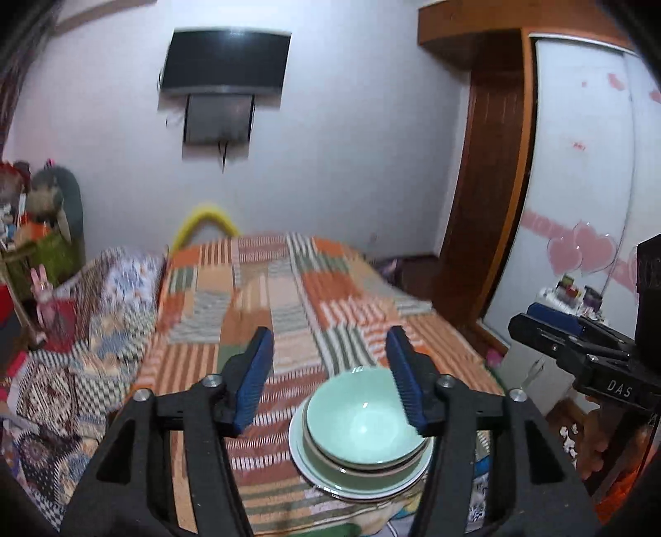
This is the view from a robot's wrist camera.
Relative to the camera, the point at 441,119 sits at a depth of one hundred eighty-six centimetres.
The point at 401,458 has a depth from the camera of nineteen centimetres.
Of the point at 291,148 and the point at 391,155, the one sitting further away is the point at 391,155.
